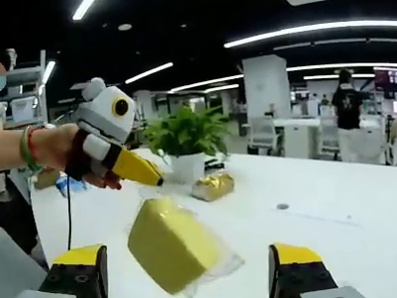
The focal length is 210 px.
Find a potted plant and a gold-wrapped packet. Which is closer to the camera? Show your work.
Potted plant: pixel (187, 137), depth ≈ 80.0 cm
Gold-wrapped packet: pixel (212, 186), depth ≈ 70.2 cm
Compare the depths: 70.2 < 80.0
Closer to the camera: gold-wrapped packet
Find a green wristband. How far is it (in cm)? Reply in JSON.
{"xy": [26, 150], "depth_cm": 24.4}
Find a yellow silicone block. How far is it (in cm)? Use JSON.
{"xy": [169, 243], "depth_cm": 16.8}
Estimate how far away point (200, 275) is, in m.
0.146
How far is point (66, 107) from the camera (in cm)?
495.3
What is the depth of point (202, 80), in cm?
541.7
